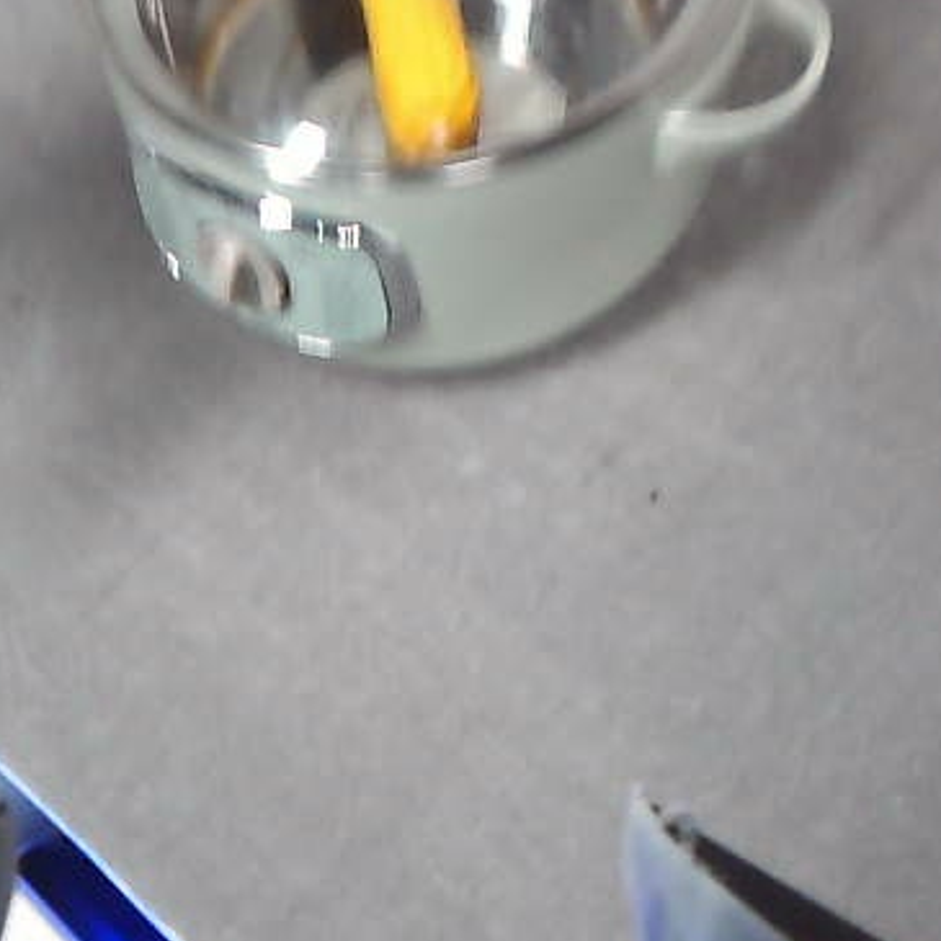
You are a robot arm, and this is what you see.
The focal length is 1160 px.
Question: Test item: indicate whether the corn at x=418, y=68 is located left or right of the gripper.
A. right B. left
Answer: A

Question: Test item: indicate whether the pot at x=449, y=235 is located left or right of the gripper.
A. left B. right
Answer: B

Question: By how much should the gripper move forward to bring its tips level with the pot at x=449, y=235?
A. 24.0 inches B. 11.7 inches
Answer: B

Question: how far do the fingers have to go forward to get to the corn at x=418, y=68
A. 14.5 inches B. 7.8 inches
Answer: A

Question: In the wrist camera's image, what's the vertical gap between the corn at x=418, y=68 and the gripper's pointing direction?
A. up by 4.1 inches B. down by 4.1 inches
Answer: A

